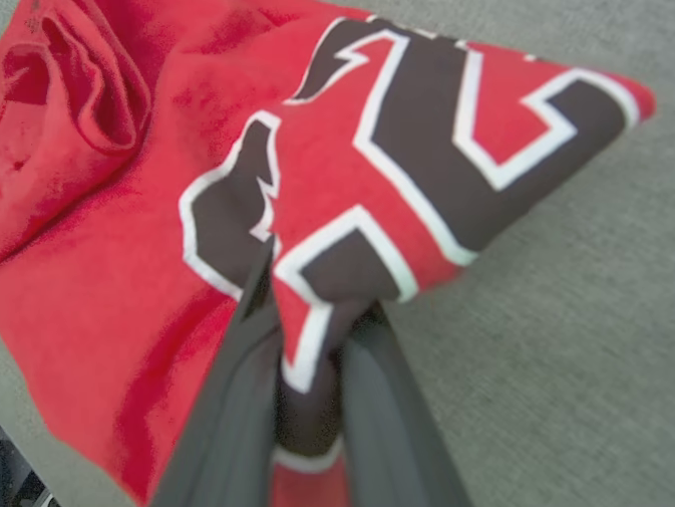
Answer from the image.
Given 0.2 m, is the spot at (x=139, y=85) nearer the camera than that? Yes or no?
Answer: Yes.
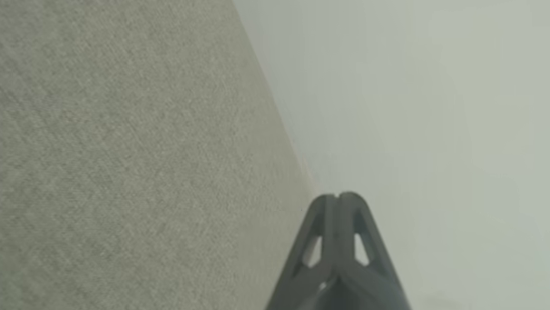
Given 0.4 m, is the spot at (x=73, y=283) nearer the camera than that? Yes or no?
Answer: Yes.
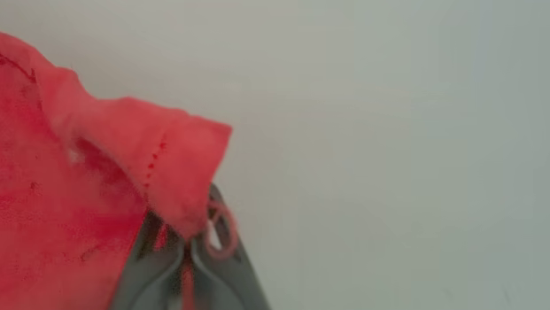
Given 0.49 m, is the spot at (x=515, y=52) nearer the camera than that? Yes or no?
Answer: Yes.
